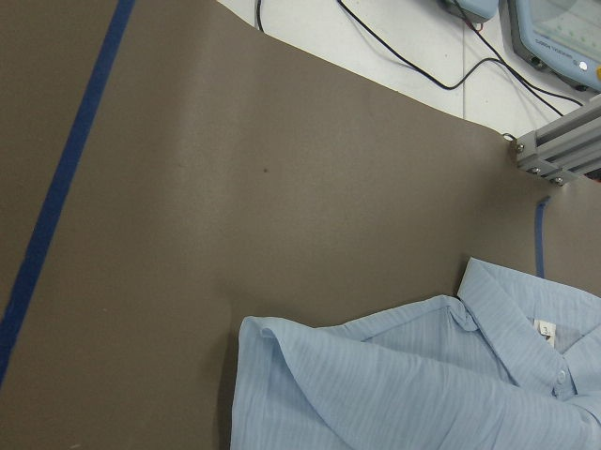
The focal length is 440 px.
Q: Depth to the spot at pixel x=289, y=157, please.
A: approx. 32.5 cm
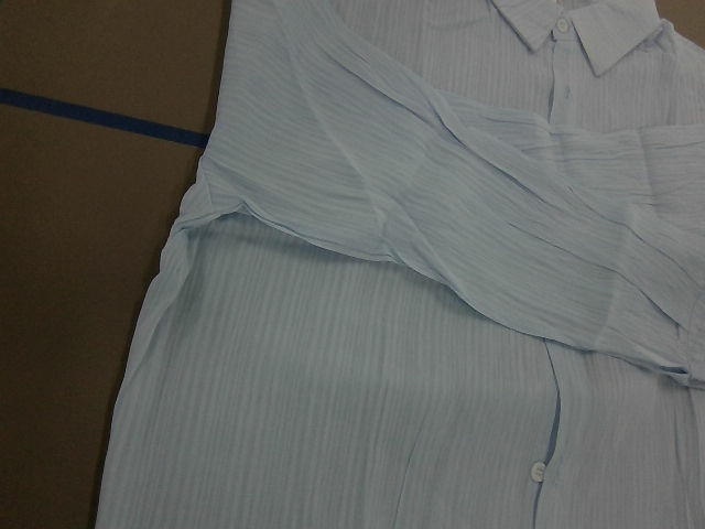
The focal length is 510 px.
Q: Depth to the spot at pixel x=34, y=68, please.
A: approx. 30.9 cm
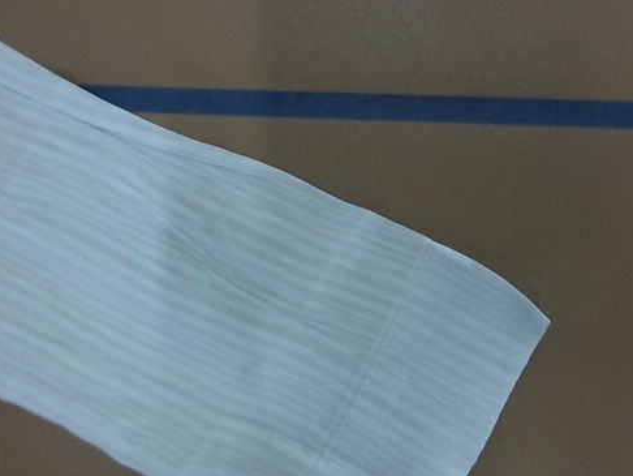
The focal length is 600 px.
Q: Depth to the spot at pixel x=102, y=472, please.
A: approx. 23.0 cm
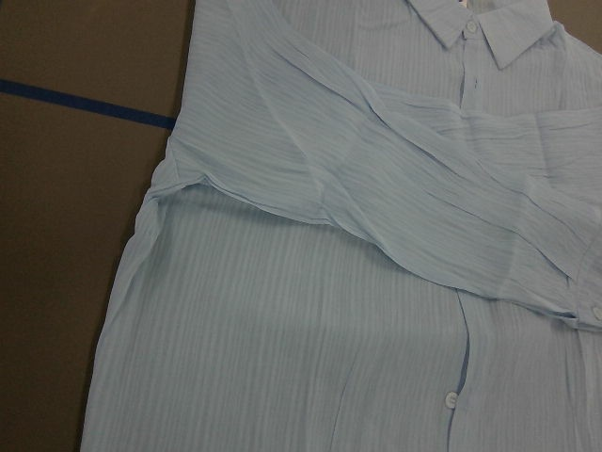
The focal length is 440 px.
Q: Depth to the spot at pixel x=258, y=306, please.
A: approx. 31.5 cm
